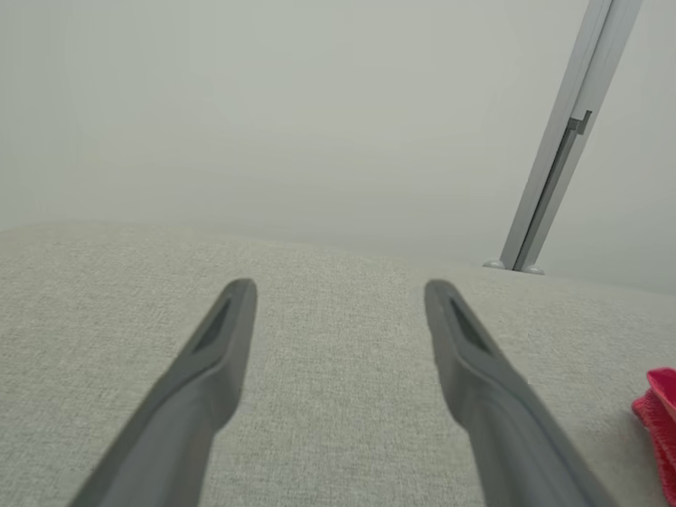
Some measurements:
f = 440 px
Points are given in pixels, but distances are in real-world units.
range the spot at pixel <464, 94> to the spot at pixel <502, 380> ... 649 mm
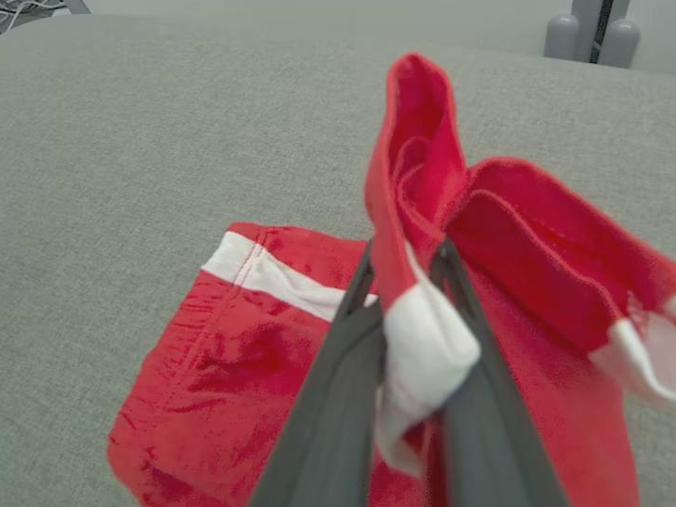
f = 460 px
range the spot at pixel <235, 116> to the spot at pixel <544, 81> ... 218 mm
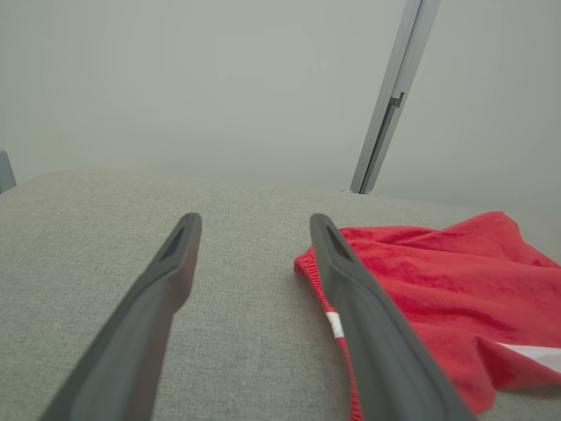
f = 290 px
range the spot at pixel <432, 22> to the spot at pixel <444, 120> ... 226 mm
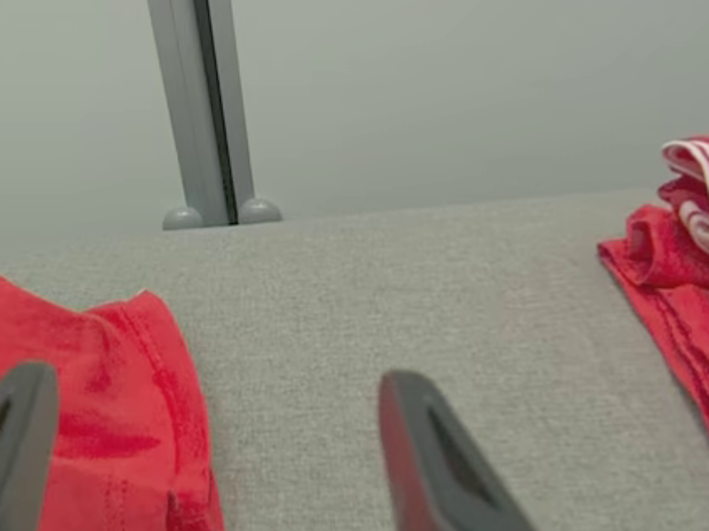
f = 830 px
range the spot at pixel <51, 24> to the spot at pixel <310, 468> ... 531 mm
